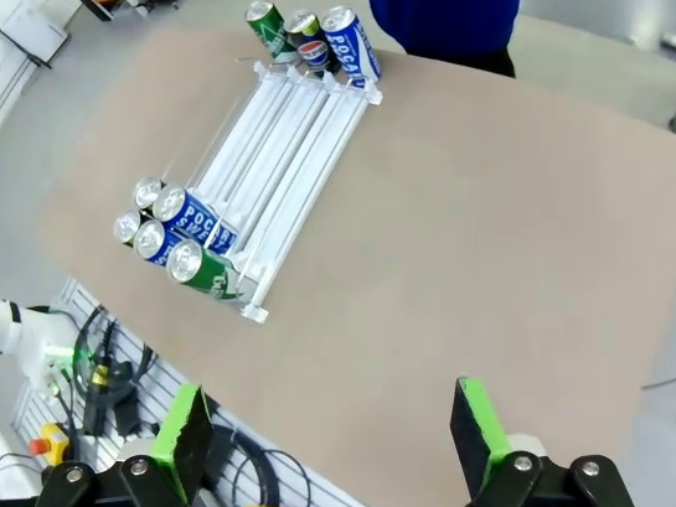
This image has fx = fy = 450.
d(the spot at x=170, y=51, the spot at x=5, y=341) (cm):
73
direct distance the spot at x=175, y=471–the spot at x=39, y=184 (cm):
313
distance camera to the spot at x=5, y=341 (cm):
74
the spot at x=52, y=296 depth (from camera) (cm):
210
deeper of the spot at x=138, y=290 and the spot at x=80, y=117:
spot at x=80, y=117
